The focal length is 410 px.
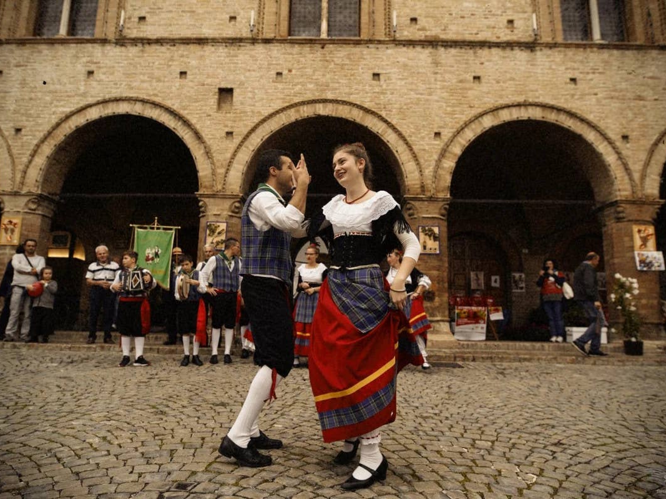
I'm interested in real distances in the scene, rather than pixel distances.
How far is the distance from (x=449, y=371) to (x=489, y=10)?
35.5ft

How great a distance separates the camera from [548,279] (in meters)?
10.1

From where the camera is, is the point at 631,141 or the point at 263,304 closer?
the point at 263,304

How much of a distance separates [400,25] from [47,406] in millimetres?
12403

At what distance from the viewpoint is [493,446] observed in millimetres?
3189

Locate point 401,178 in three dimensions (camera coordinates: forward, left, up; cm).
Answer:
(1142, -188, 198)

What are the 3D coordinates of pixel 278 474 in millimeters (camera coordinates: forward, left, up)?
(2483, 327, -1353)

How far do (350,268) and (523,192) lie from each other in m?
15.8

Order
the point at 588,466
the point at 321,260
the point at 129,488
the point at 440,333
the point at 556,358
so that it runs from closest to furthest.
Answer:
the point at 129,488 < the point at 588,466 < the point at 556,358 < the point at 440,333 < the point at 321,260

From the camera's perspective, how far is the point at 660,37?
1204cm

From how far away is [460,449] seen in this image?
3.11 m

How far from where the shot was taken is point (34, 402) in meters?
4.15

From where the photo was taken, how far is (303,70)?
37.9 feet

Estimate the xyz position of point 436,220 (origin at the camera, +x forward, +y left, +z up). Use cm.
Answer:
(1097, -275, 77)

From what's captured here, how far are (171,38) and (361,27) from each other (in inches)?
216

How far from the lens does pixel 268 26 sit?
12161 millimetres

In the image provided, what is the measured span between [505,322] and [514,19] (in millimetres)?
10134

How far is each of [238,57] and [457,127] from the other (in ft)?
21.2

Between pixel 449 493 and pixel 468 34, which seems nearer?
pixel 449 493

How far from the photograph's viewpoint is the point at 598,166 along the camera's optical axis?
37.6ft

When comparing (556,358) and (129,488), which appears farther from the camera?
(556,358)

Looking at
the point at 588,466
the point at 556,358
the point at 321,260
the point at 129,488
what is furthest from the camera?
the point at 321,260

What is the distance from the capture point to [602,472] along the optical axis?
275 cm
